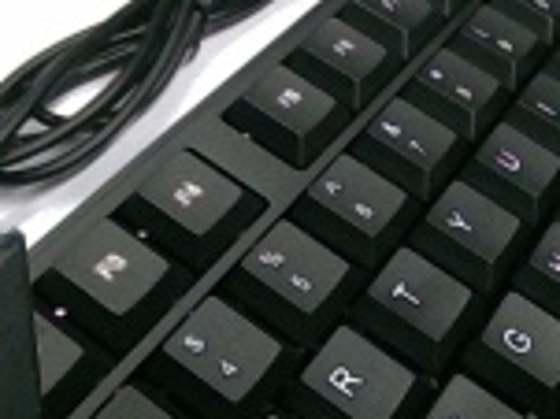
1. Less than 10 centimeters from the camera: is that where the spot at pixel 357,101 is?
No.
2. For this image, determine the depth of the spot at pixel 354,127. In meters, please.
The depth is 0.156 meters.
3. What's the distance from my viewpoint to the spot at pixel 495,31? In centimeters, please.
Close to 17.3 centimeters.
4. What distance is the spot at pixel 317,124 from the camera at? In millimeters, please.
That's 151 millimeters.
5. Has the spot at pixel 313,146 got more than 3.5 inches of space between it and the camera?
Yes.
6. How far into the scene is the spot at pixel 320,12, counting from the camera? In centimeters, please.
Maybe 17.4 centimeters.
